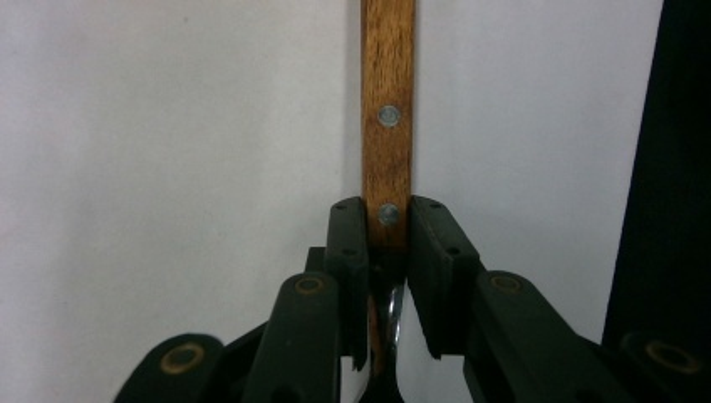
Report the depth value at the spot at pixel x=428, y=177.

approximately 112 millimeters

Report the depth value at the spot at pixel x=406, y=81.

approximately 84 millimeters

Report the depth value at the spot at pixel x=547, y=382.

approximately 46 millimeters

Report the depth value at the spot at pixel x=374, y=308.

approximately 90 millimeters

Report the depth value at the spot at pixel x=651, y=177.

approximately 153 millimeters

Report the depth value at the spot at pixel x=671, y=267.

approximately 154 millimeters

